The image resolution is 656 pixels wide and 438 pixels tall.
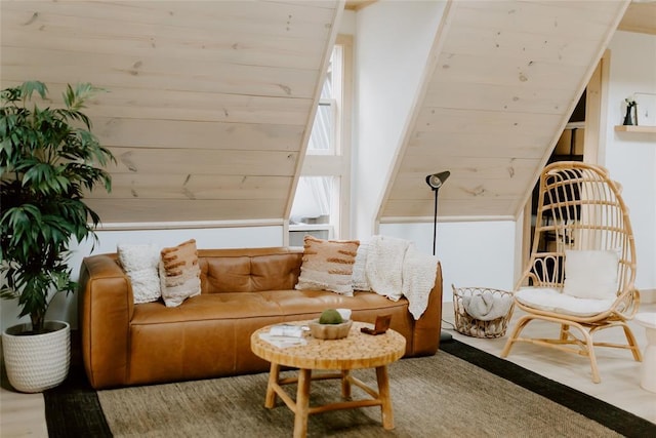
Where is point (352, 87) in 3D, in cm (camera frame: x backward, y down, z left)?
(-511, -104, -19)

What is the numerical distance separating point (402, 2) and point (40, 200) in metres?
2.69

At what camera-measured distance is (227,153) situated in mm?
4066

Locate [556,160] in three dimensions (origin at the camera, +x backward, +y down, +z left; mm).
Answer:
(-6691, -607, -2368)

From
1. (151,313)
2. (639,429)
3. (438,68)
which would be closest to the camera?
(639,429)

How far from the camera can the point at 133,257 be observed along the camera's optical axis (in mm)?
3549

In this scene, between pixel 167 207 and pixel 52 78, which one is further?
pixel 167 207

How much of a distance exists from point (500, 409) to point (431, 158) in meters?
2.11

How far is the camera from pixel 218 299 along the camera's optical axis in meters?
3.69

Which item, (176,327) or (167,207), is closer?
(176,327)

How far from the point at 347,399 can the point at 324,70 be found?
1912 millimetres

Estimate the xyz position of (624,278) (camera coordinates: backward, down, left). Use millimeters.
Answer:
(-3797, 350, -1748)

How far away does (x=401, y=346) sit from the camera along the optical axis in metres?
2.81

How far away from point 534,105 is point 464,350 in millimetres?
1869

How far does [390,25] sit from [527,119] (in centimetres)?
121

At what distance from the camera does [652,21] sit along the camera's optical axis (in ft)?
17.0

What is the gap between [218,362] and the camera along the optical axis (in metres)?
3.39

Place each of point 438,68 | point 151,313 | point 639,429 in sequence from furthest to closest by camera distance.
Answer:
point 438,68, point 151,313, point 639,429

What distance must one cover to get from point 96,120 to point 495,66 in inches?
99.7

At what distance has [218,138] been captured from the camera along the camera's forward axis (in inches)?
156

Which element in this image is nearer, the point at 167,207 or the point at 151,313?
the point at 151,313

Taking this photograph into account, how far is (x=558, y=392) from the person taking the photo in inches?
128

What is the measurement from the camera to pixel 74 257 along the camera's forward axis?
397 centimetres
